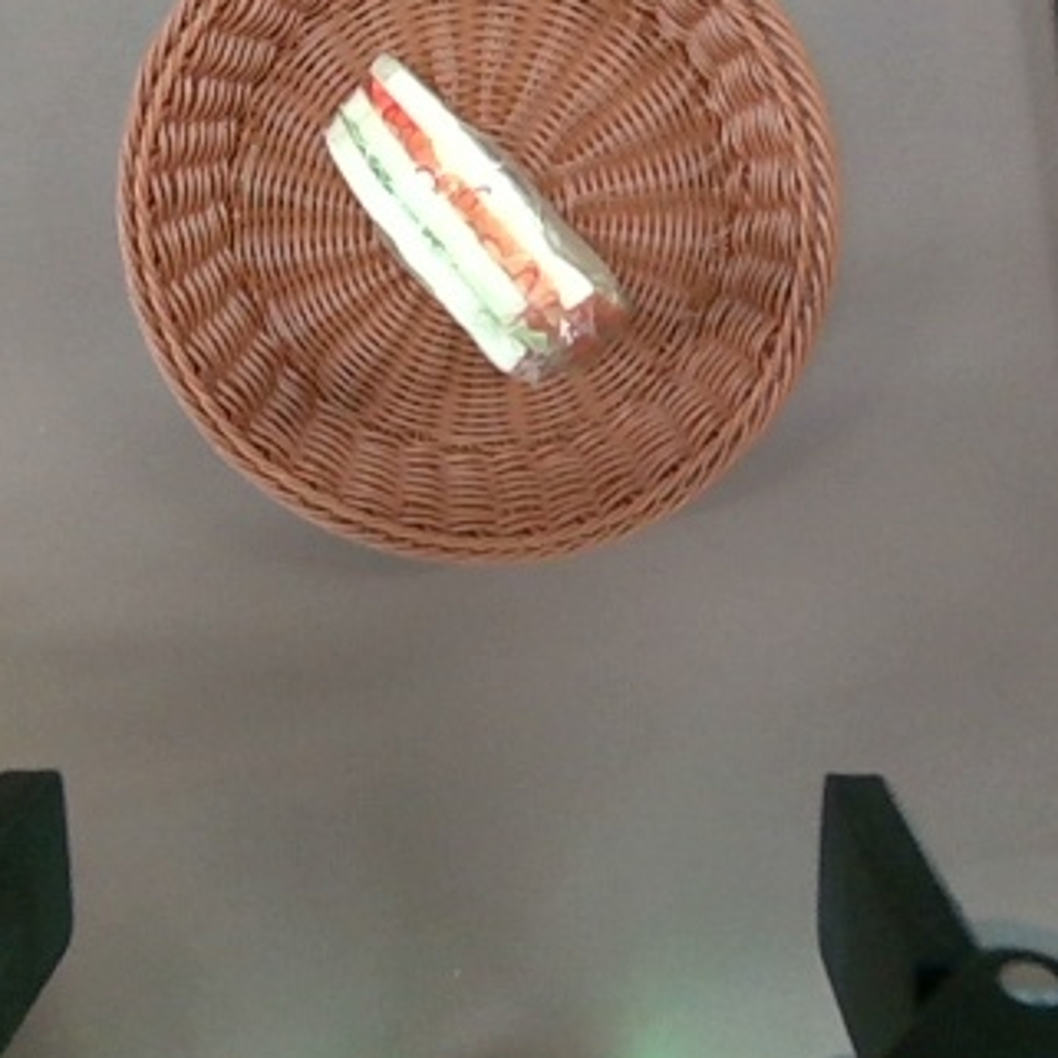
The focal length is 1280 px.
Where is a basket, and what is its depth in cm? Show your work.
Location: (575, 11)
Opposite edges: (120, 201), (835, 201)
Size in pixels = 835 − 120 = 715 px
Actual size ≈ 29.1 cm
Depth = focal length × actual size ÷ size in pixels = 1280 × 29.1 ÷ 715 = 52.1 cm
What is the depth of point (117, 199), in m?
0.52
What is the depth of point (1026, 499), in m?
0.61
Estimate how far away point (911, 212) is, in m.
0.58
